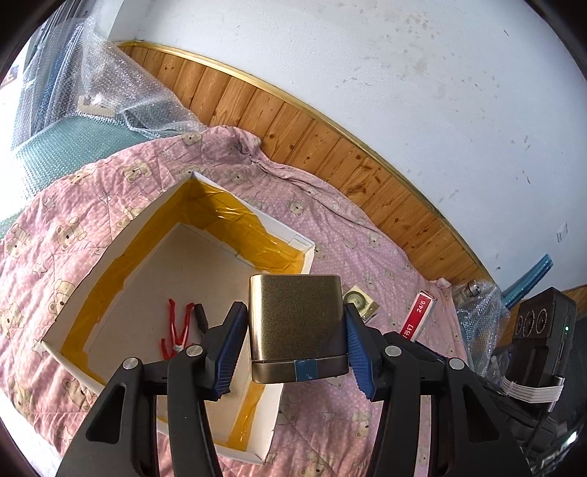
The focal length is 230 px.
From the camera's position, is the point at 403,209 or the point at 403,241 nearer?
the point at 403,209

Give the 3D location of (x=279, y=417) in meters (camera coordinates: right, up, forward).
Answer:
(-0.021, -0.248, 0.265)

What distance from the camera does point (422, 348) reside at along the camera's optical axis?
13.1 cm

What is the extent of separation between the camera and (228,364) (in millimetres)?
80

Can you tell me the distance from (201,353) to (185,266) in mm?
297

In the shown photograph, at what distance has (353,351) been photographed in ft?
0.31

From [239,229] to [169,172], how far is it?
0.22m

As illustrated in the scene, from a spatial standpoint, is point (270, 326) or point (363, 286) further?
point (363, 286)

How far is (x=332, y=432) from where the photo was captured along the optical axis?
0.922ft

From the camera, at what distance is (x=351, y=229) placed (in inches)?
26.48

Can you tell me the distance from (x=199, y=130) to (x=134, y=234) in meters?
0.43

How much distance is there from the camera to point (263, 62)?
0.46 metres

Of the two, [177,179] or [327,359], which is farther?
[177,179]

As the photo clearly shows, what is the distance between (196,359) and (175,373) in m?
0.01

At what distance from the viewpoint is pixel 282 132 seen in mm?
585

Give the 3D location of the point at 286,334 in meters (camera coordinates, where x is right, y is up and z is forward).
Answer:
(-0.003, -0.040, 0.102)

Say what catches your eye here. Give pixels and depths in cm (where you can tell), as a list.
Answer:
- black pen (201, 315): 29.6 cm
- open cardboard box (110, 242)
- wood-panelled wall (330, 147): 58.9 cm
- gold tin (297, 323): 10.4 cm
- red clip (172, 317): 27.6 cm
- wrapped bottle (477, 297)

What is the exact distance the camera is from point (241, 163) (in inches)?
23.15
